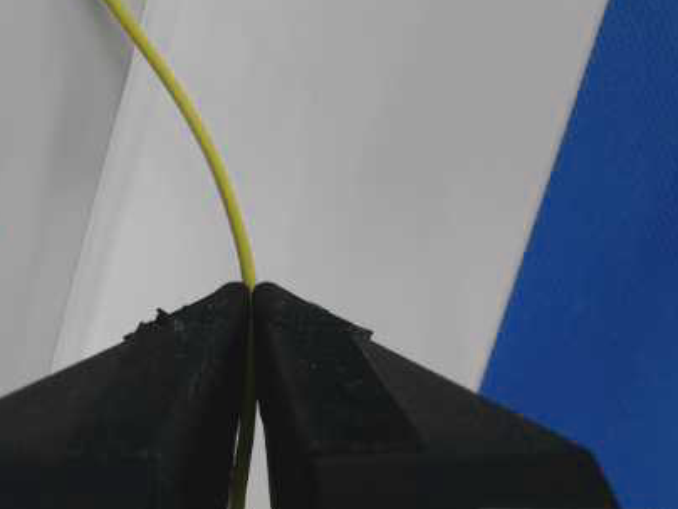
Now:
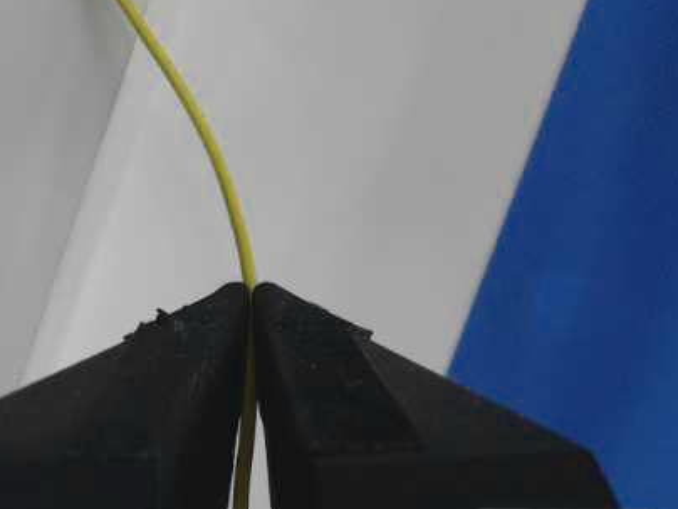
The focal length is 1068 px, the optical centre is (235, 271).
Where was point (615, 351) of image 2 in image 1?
out of view
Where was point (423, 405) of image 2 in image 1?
on the gripper
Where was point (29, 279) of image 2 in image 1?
out of view
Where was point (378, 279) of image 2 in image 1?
out of view
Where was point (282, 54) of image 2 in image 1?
out of view
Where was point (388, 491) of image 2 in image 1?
on the gripper
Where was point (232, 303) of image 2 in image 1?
on the gripper
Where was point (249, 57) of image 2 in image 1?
out of view
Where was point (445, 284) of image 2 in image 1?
out of view
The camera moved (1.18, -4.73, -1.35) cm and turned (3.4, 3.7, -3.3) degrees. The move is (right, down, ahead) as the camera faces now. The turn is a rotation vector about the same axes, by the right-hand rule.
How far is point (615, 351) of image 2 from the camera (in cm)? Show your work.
Match in image 1: out of view, so can't triangulate
Estimated depth ≈ 24.7 cm
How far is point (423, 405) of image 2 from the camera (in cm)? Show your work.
Match in image 1: it moves with the camera, so can't triangulate
Estimated depth ≈ 9.4 cm
